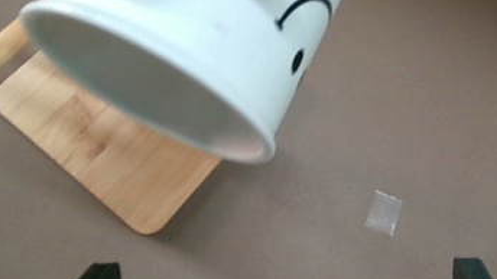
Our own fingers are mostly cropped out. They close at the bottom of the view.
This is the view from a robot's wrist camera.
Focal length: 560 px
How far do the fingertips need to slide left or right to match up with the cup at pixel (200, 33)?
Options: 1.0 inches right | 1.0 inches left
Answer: 1.0 inches left
